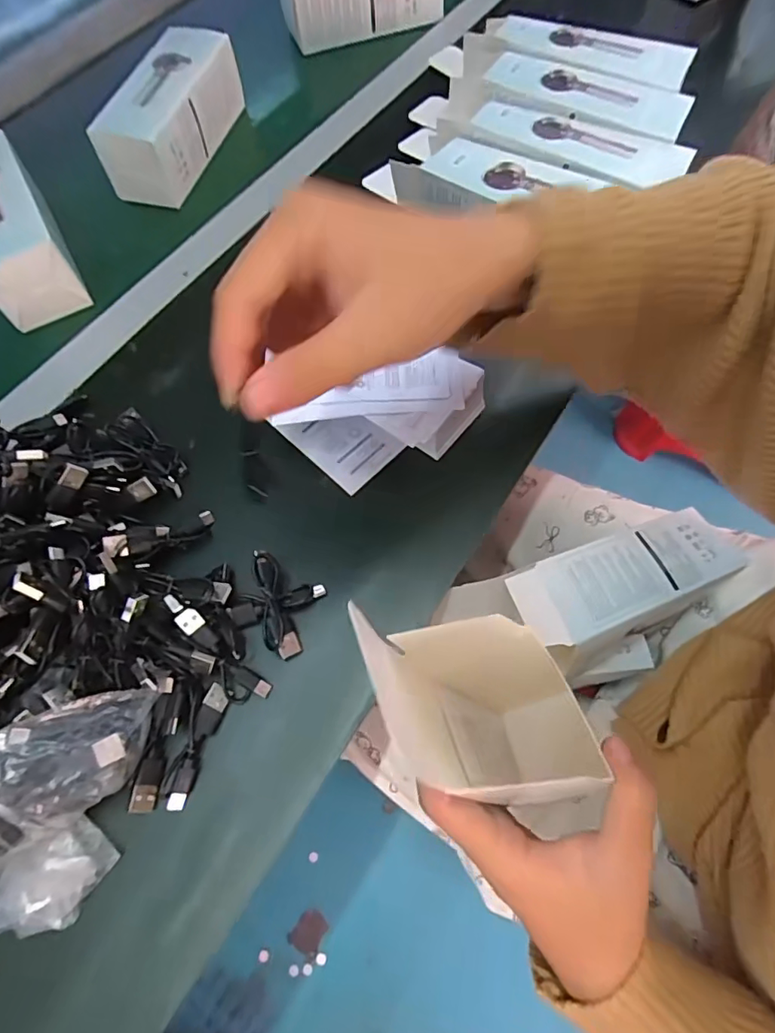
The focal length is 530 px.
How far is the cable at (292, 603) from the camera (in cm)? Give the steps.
Opposite edges: (270, 554), (271, 652)
True span ~ 5.7 cm
Span in the image = sqrt((271 - 270)**2 + (652 - 554)**2) = 98 px
Depth = focal length * true span / span in the image = 530 * 5.7 / 98 = 30.8 cm
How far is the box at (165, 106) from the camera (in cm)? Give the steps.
Opposite edges: (227, 34), (120, 199)
True span ~ 17.5 cm
Span in the image = sqrt((227 - 120)**2 + (199 - 34)**2) = 197 px
Depth = focal length * true span / span in the image = 530 * 17.5 / 197 = 47.1 cm
